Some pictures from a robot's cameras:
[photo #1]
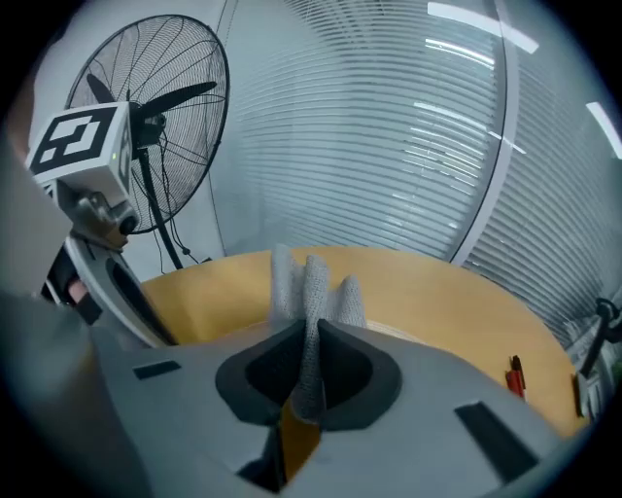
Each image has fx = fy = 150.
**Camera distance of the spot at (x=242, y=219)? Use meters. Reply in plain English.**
I'd estimate 0.676 m.

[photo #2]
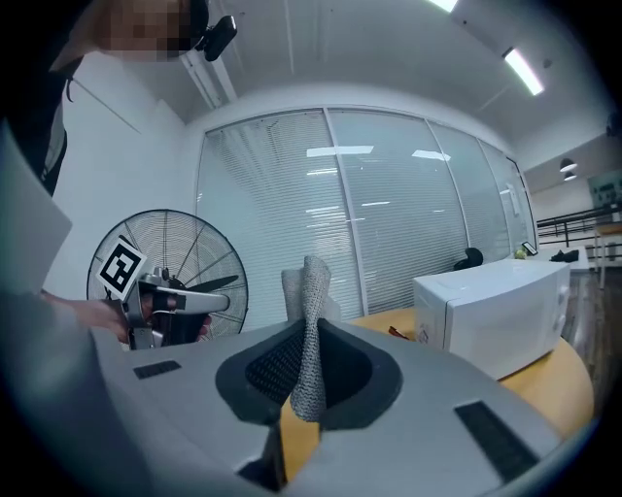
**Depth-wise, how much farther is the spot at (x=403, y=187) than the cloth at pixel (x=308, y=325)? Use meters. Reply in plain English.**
0.833 m, approximately.

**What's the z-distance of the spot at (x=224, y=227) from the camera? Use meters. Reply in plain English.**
0.902 m from the camera.

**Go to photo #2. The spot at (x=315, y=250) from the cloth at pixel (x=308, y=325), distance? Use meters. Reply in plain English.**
I get 0.810 m.

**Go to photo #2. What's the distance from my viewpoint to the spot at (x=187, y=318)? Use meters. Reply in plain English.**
Close to 0.156 m.

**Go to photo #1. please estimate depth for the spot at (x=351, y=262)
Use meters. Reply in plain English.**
0.202 m, roughly.

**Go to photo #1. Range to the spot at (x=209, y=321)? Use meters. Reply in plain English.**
The camera is 0.109 m from the spot at (x=209, y=321).

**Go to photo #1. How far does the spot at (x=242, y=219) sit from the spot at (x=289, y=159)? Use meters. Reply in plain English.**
About 0.399 m apart.

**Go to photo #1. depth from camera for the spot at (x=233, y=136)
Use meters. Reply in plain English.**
The spot at (x=233, y=136) sits about 0.490 m away.

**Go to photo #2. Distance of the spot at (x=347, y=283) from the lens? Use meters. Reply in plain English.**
0.896 m or so.

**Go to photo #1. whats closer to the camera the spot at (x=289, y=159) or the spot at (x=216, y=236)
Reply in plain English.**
The spot at (x=289, y=159), it seems.

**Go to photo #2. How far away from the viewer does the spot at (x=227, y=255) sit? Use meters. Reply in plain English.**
0.683 m from the camera.

